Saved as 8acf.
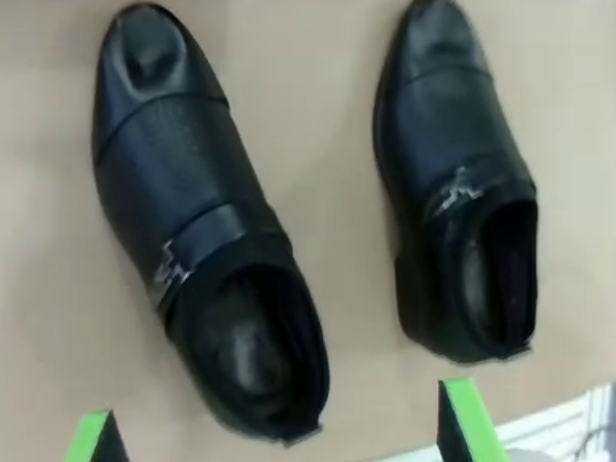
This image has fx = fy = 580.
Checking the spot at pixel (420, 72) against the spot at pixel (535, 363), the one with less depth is the spot at pixel (420, 72).
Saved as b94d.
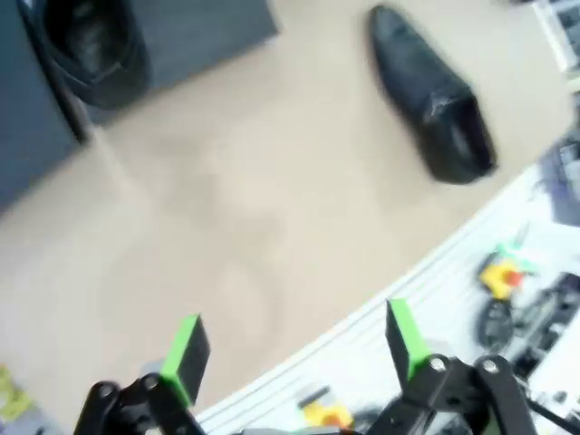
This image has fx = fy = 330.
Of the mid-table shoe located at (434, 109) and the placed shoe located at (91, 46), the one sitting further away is the mid-table shoe.
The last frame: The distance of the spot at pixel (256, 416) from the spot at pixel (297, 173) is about 47.8cm.
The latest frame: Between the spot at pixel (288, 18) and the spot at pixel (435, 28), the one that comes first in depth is the spot at pixel (288, 18).
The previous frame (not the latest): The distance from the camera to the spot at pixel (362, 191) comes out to 42.4cm.
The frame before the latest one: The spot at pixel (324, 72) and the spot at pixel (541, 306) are 29.1cm apart.
